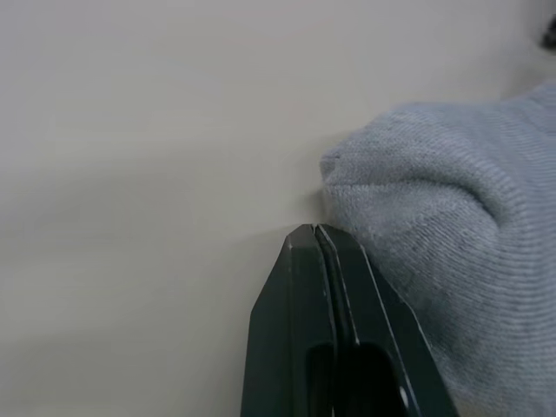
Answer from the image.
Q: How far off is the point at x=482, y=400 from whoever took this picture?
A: 67 millimeters.
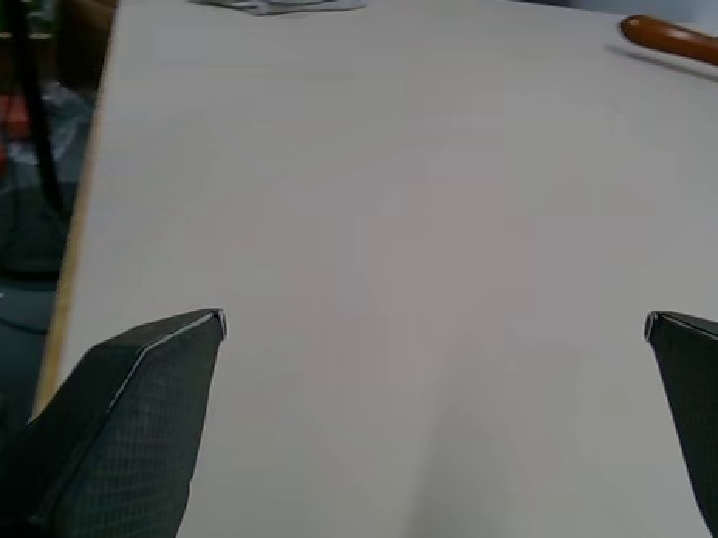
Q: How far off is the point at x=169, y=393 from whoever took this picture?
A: 81 millimeters.
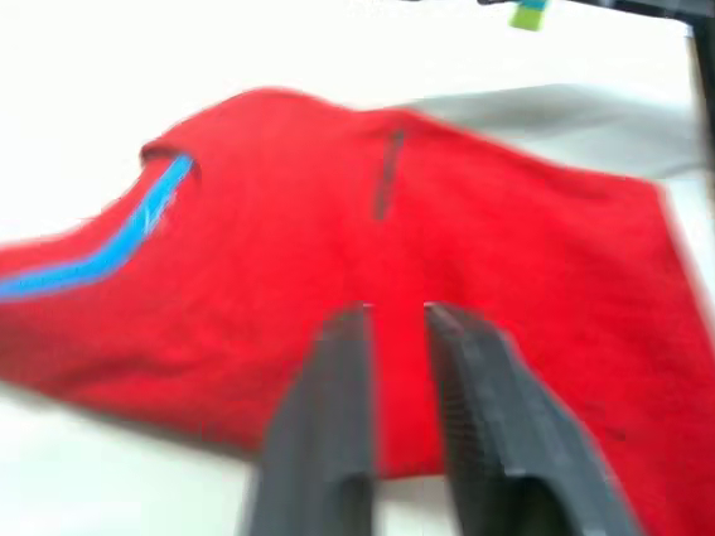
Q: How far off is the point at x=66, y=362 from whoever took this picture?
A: 133 millimeters.
